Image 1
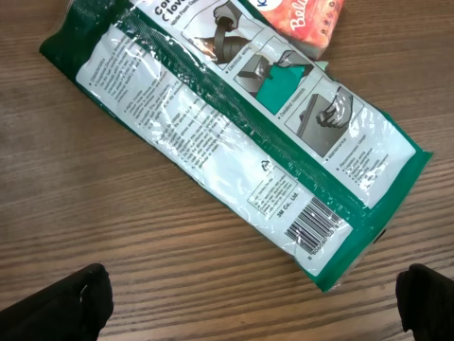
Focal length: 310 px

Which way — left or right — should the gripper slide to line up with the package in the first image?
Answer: right
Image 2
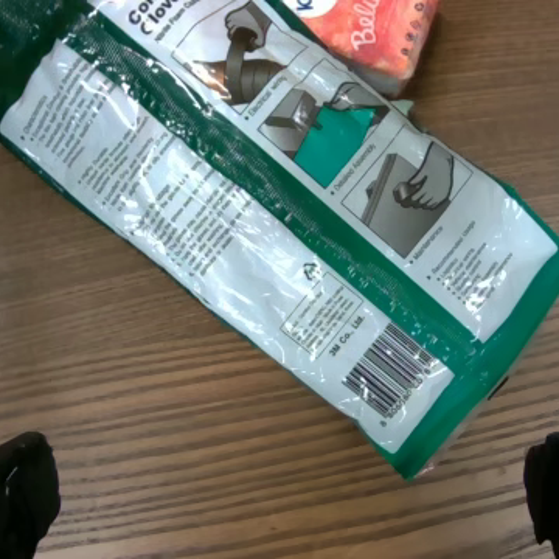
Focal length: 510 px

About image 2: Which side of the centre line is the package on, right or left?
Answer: right
